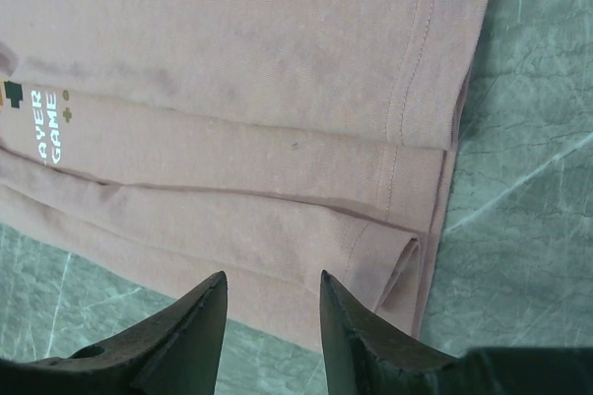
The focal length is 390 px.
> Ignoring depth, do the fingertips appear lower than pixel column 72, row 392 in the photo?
No
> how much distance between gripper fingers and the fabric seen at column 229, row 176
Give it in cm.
About 9.4 cm
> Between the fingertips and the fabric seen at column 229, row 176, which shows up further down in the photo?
The fingertips
